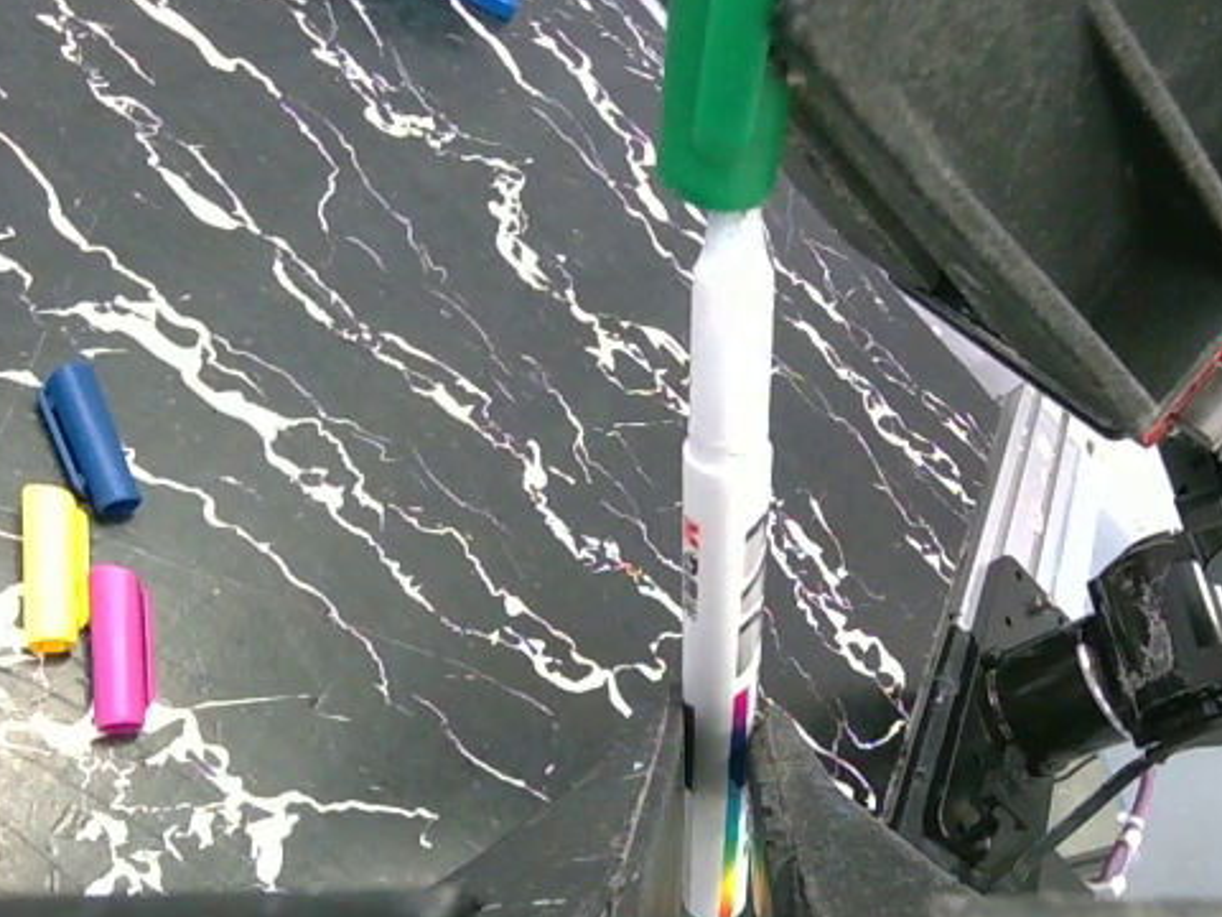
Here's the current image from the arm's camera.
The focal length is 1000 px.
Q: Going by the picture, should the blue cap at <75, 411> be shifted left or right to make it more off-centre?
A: Left
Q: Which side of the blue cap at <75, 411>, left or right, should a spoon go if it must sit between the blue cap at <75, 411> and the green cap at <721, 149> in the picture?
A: Right
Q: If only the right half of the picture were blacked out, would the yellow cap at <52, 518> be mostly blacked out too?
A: No
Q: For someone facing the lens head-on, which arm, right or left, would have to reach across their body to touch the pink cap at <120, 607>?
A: Left
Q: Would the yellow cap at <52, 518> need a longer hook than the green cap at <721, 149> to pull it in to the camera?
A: Yes
